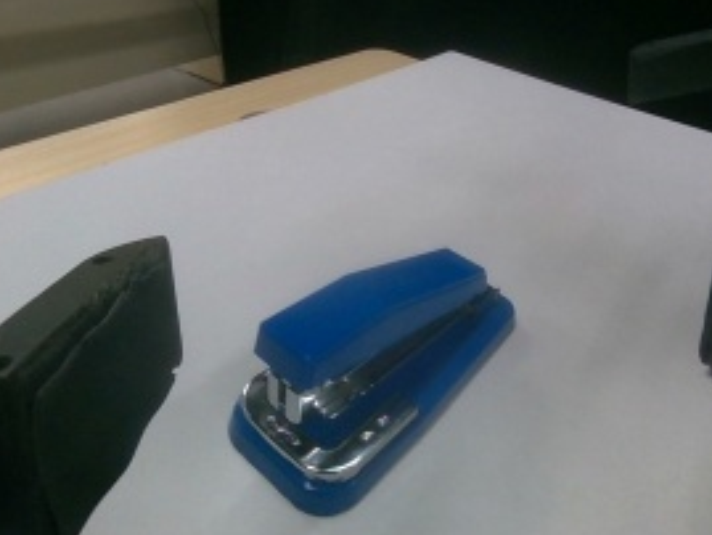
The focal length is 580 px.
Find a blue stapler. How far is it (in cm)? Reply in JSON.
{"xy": [374, 348], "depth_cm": 19.5}
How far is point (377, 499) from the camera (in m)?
0.196
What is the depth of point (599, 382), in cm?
25.0
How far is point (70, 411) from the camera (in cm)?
6.5
